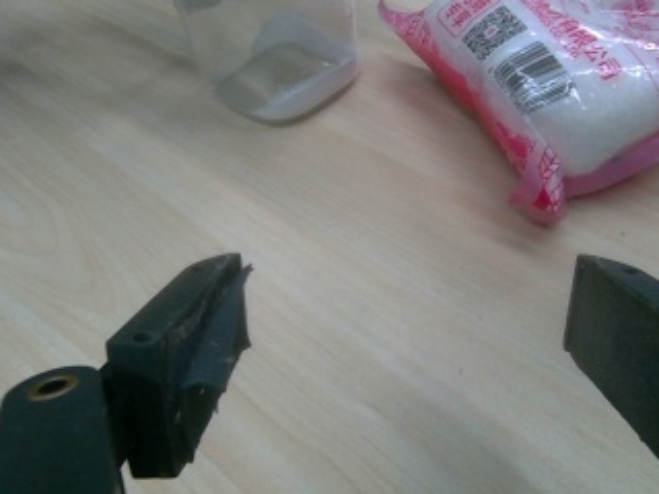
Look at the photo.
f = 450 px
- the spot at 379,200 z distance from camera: 19.2 centimeters
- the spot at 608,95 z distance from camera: 14.7 centimeters
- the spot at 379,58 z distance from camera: 25.5 centimeters
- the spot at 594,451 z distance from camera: 12.5 centimeters
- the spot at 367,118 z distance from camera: 22.5 centimeters
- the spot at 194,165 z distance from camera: 22.0 centimeters
